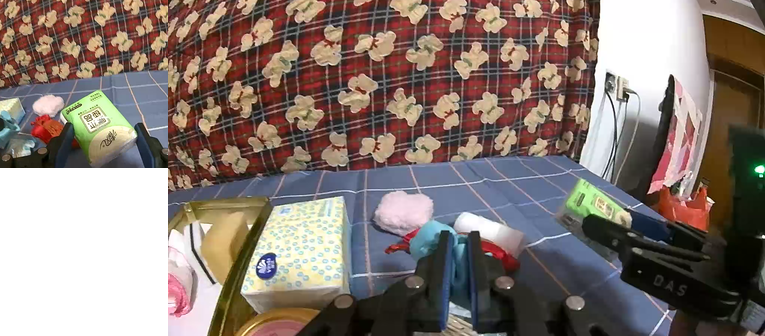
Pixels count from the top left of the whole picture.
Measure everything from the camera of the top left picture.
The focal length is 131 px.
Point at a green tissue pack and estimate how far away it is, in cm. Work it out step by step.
Location: (102, 126)
Edges: (77, 141), (121, 114)
Span in pixels = sqrt((121 - 77)**2 + (141 - 114)**2) = 52 px
Real span ~ 4.8 cm
Depth = focal length * real span / span in pixels = 131 * 4.8 / 52 = 12.1 cm
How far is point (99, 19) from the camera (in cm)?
39.9
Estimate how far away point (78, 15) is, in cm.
38.3
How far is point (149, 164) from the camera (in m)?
0.07
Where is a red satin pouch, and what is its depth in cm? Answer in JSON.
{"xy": [47, 129], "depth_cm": 19.1}
